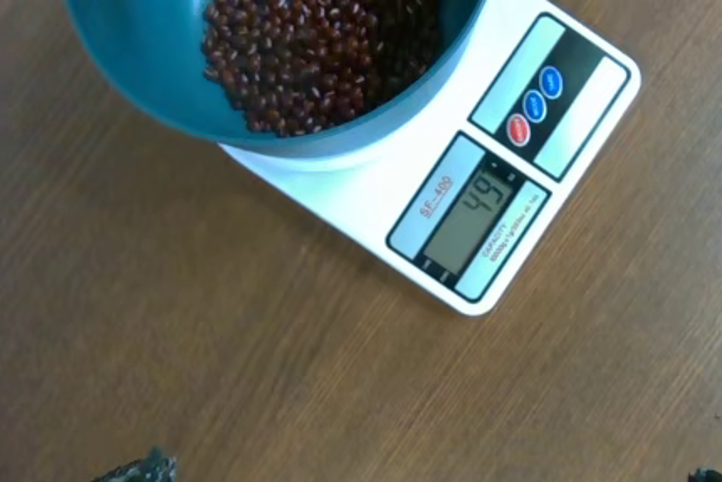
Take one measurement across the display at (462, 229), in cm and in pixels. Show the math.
Actual span ≈ 5.2 cm
Endpoints: (439, 265), (497, 178)
Span in pixels = √((497 − 439)² + (265 − 178)²) = 105 px
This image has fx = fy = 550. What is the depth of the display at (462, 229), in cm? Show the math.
Depth = focal length × actual span ÷ span in pixels = 550 × 5.2 ÷ 105 = 27.2 cm
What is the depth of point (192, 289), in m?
0.30
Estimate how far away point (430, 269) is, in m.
0.27
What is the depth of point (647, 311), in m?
0.28
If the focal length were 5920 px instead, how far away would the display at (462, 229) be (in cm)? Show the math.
Depth = focal length × actual span ÷ span in pixels = 5920 × 5.2 ÷ 105 = 293.2 cm
